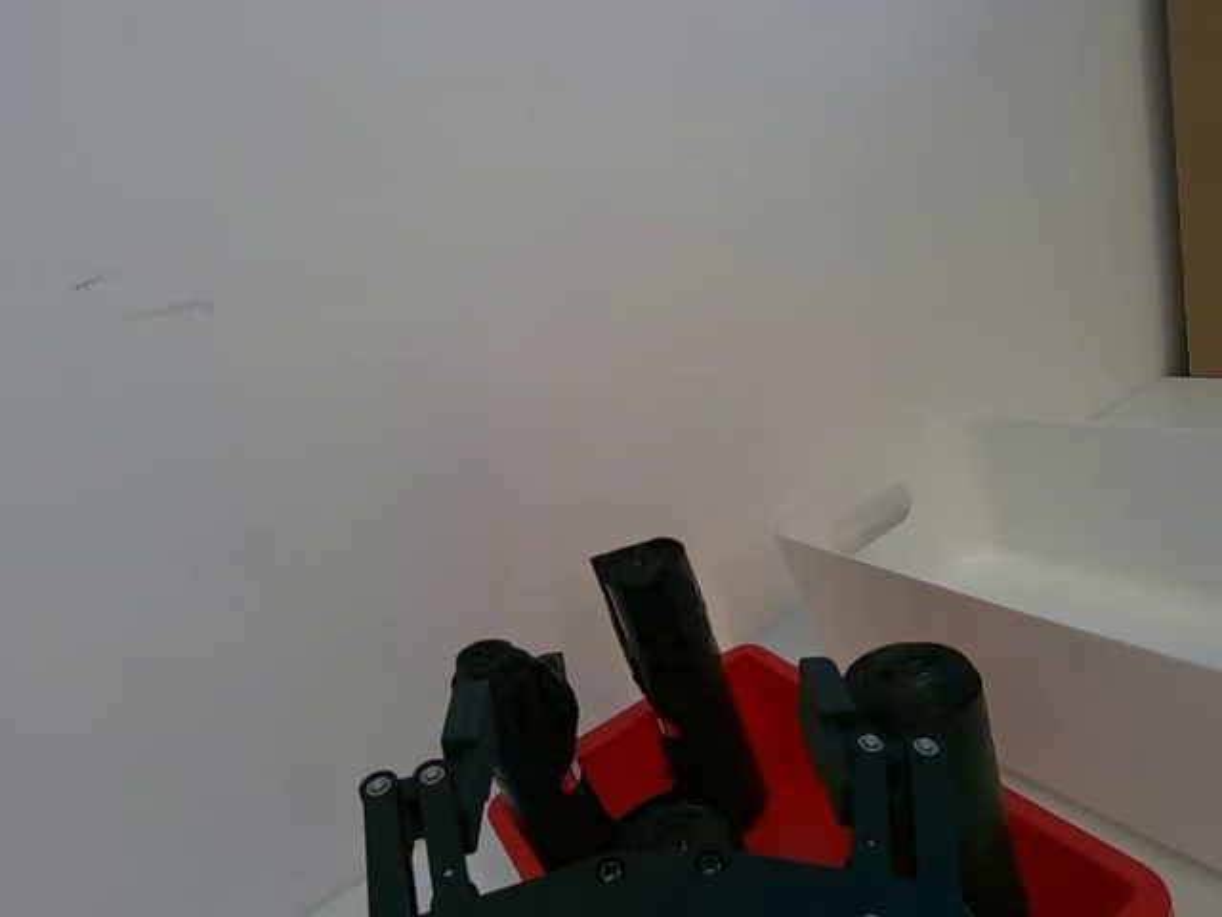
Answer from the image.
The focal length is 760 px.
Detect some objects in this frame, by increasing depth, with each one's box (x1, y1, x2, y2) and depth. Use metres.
- black cylinder: [846, 642, 1029, 917]; 0.233 m
- red plastic bin: [489, 646, 1172, 917]; 0.282 m
- black cylinder: [454, 640, 613, 871]; 0.344 m
- black cylinder: [592, 539, 766, 831]; 0.368 m
- white plastic bin: [777, 418, 1222, 869]; 0.515 m

